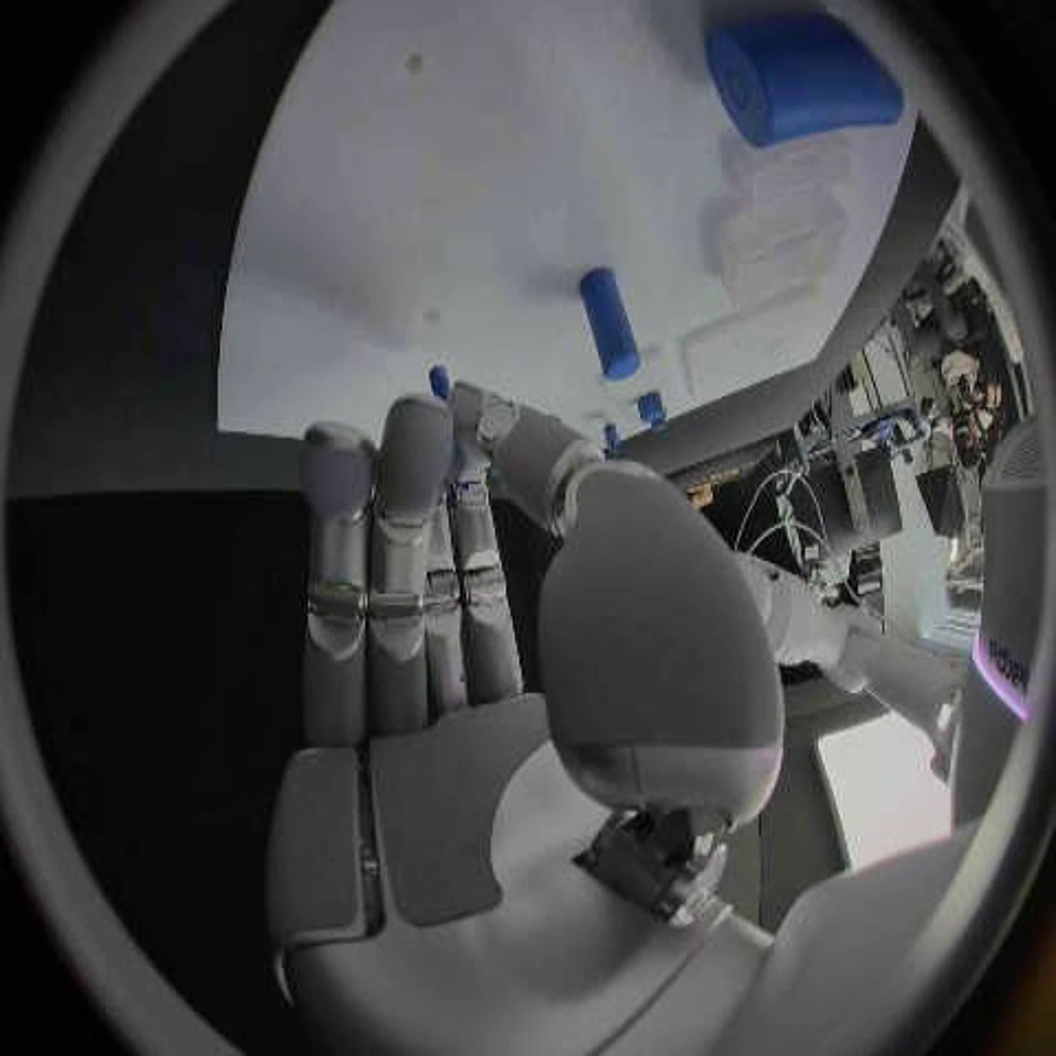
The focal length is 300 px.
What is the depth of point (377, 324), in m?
0.11
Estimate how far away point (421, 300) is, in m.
0.11
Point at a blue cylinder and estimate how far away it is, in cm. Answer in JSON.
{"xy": [617, 350], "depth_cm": 10.4}
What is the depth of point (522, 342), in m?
0.16
